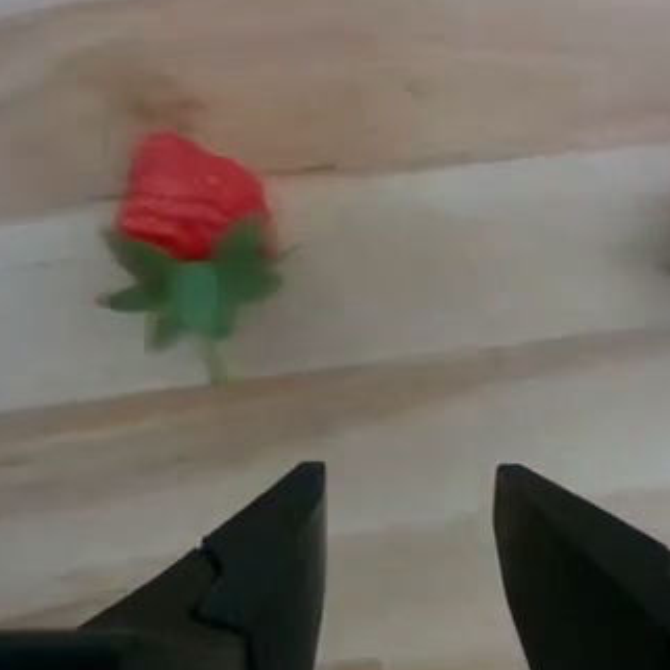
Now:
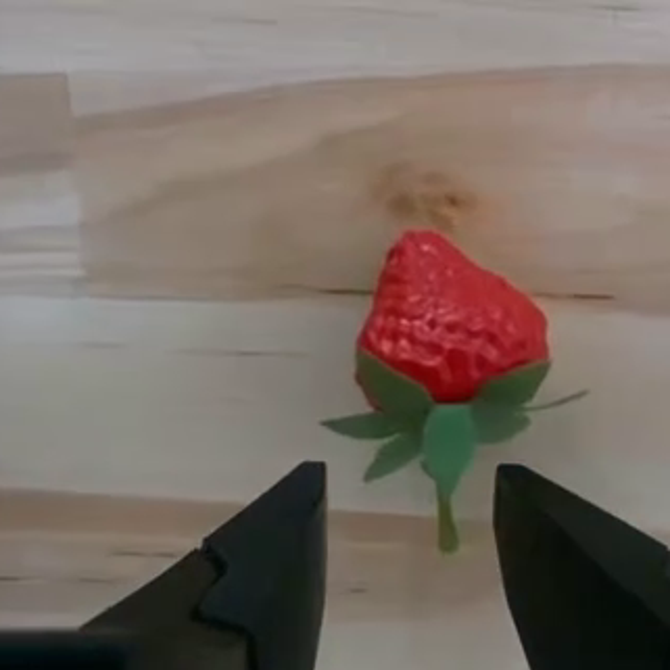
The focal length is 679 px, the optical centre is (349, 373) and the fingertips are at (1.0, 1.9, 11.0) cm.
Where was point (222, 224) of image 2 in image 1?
out of view
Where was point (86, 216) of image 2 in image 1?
out of view
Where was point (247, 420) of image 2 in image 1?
[52, 325]
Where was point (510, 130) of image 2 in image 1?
[216, 33]
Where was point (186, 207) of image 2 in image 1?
out of view
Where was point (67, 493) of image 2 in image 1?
out of view
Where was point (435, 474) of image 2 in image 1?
[193, 325]
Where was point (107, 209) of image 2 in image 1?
out of view
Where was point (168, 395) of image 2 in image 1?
out of view
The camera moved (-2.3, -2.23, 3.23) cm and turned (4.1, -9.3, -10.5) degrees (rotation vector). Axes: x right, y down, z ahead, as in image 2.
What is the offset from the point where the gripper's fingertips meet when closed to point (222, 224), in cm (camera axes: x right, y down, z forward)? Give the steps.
In image 1: out of view, so can't triangulate
Estimated depth ≈ 14.6 cm
Right of the camera = (x - centre x) × depth / focal length = (222 - 349) × 14.6 / 679 = -2.7 cm
Down from the camera = (y - centre y) × depth / focal length = (224 - 373) × 14.6 / 679 = -3.2 cm
Offset = (right, down, depth) - fingertips = (-2.7, -3.2, 14.6) - (1.0, 1.9, 11.0) = (-3.7, -5.1, 3.6) cm
Between the fingers? no
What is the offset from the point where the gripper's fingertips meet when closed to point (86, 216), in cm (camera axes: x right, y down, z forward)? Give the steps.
In image 1: out of view, so can't triangulate
Estimated depth ≈ 14.7 cm
Right of the camera = (x - centre x) × depth / focal length = (86 - 349) × 14.7 / 679 = -5.7 cm
Down from the camera = (y - centre y) × depth / focal length = (216 - 373) × 14.7 / 679 = -3.4 cm
Offset = (right, down, depth) - fingertips = (-5.7, -3.4, 14.7) - (1.0, 1.9, 11.0) = (-6.7, -5.3, 3.7) cm
Between the fingers? no
